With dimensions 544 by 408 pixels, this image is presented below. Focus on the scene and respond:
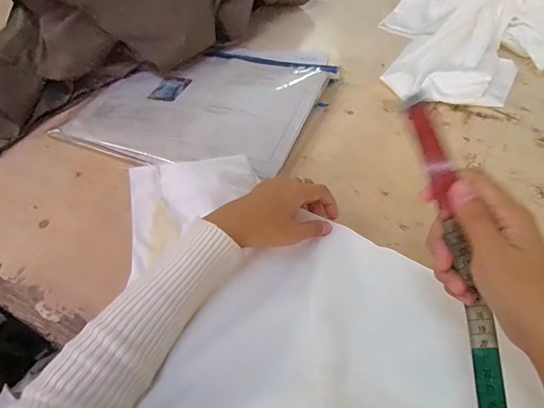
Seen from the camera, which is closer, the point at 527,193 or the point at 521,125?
the point at 527,193

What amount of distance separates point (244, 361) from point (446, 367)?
0.537 feet

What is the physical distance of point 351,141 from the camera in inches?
18.90

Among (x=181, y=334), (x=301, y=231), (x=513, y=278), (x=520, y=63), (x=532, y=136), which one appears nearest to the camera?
(x=513, y=278)

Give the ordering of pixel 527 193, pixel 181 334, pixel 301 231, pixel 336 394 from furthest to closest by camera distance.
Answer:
pixel 527 193
pixel 301 231
pixel 181 334
pixel 336 394

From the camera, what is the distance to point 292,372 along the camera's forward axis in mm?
287

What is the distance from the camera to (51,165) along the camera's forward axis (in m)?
0.502

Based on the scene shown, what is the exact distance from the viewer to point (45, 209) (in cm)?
45.9

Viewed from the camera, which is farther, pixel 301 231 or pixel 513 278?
pixel 301 231

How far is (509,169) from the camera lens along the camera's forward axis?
425 millimetres

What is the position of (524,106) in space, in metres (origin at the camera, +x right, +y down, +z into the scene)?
(0.322, -0.121, 0.481)

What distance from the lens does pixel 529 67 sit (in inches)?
20.46

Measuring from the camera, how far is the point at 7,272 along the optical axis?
409 mm

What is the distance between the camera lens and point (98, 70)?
576mm

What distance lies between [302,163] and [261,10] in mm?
305

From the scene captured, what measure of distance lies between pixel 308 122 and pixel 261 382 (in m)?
0.327

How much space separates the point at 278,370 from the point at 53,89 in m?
0.507

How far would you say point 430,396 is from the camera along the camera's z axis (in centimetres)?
27.3

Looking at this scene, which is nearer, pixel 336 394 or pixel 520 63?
pixel 336 394

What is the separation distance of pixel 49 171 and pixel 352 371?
0.436 metres

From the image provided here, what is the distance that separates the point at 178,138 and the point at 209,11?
220 mm

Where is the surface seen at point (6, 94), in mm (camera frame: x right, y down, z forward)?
(-353, -142, 548)

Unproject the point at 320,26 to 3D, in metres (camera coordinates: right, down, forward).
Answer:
(0.087, -0.296, 0.679)
